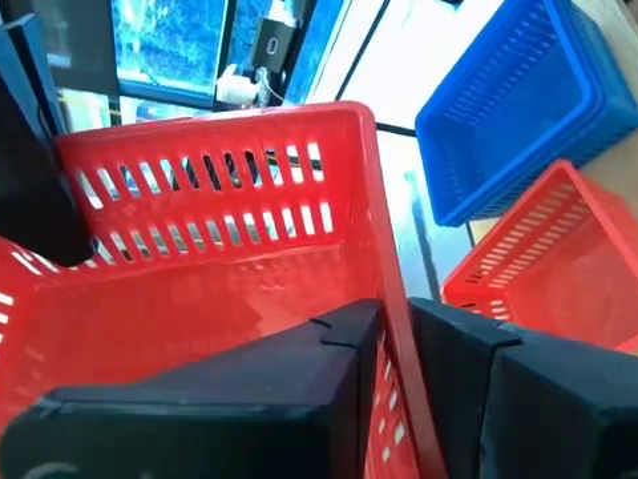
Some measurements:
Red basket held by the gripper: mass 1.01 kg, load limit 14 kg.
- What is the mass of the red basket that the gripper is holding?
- The red basket's mass is 1.01 kg.
- Straight-line distance, the point at x=27, y=319 to the point at x=534, y=92? No need to be exact.
- Roughly 44 centimeters in a straight line.
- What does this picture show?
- A dark gripper holds the rim of an empty red plastic basket, with another red basket and a blue one off to the side.
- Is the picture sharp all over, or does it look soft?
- It looks soft, with blur on the gripper and in the background.
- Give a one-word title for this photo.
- Baskets
